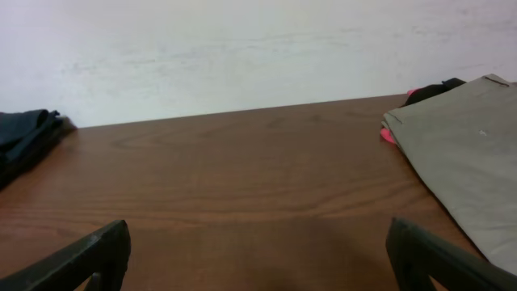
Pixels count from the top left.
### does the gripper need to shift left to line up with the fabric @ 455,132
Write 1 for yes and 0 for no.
0

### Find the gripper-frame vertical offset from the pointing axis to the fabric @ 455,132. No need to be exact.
You'd move 0.08 m down.

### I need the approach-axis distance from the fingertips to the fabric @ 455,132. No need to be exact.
Estimated 0.30 m.

